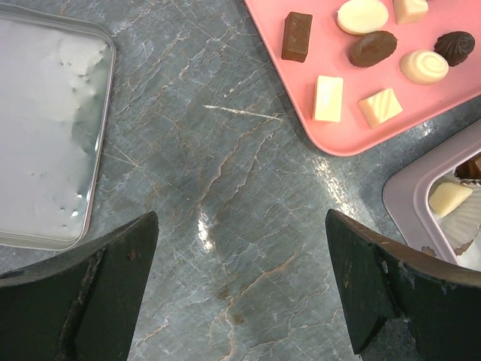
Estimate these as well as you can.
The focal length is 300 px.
Operator: Is a small rightward camera yaw a good way to centre the silver container at x=55, y=59?
A. no
B. yes
Robot: A
Operator: To shove the smooth pink tray at x=346, y=138 toward the middle of the image, which side of it do you press on, right or left?
A. left
B. right
Robot: B
